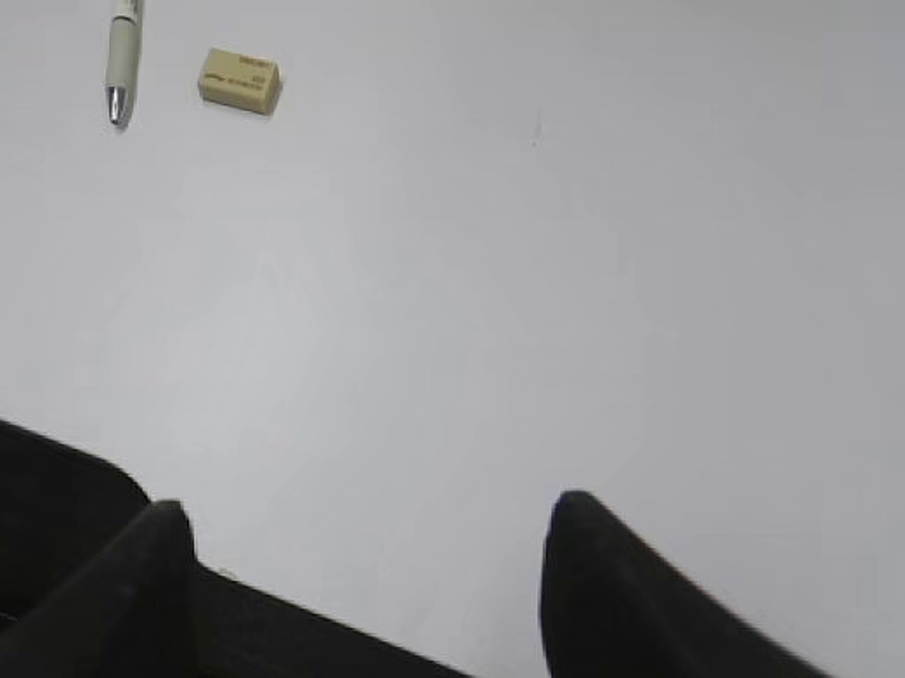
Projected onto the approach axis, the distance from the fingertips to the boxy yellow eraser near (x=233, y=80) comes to 0.31 meters.
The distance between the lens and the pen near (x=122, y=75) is 0.39 meters.
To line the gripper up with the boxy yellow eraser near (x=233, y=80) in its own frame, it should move 0.06 meters to the left and 0.04 meters up.
